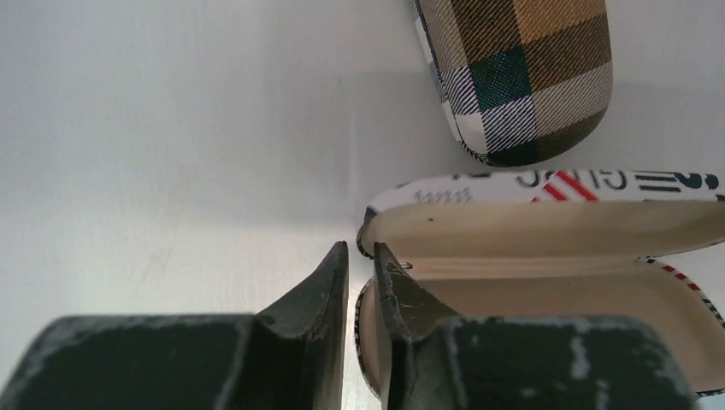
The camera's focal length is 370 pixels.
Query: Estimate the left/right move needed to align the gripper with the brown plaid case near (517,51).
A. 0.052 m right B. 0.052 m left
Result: A.
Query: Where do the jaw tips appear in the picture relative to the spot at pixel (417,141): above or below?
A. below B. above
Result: A.
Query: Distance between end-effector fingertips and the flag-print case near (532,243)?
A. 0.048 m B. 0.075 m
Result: B.
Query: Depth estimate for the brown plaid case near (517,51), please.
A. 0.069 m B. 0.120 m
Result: B.
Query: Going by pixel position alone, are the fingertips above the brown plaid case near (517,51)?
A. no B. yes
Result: A.
